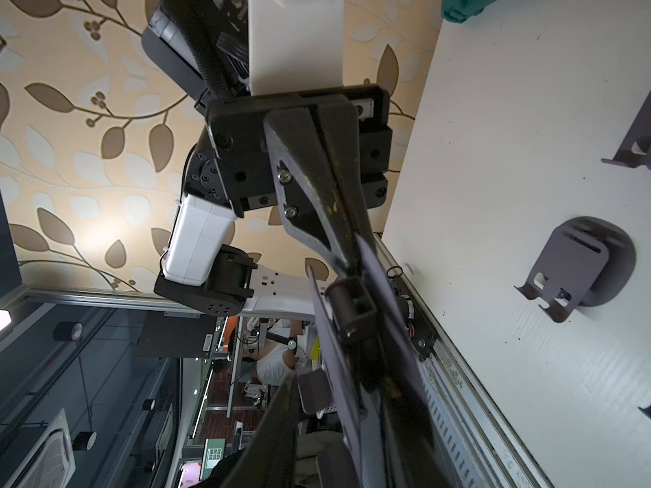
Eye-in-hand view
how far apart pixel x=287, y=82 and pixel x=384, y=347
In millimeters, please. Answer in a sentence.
The distance is about 135 millimeters.
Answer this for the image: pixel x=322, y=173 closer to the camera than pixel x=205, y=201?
yep
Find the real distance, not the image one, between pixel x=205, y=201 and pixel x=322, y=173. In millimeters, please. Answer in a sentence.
They're about 199 millimeters apart.
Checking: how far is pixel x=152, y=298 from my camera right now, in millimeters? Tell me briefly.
872 millimeters or so.
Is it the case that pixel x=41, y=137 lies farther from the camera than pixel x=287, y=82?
yep
